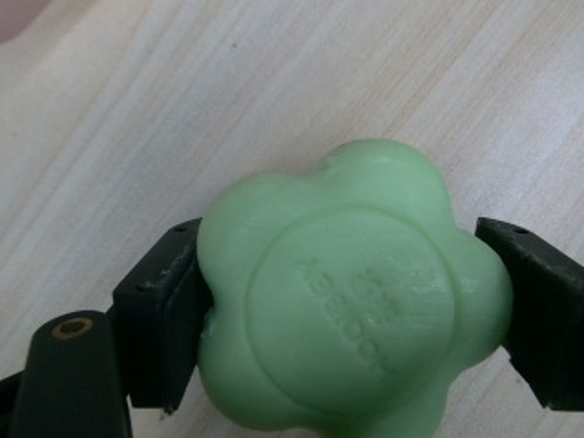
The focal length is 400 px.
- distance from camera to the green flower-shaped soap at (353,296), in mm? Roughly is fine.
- Around 69 mm.
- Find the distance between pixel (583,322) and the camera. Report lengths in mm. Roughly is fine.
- Around 65 mm.
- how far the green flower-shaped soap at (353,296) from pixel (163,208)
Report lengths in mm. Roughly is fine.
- Around 73 mm.
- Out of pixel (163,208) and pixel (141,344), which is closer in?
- Pixel (141,344).
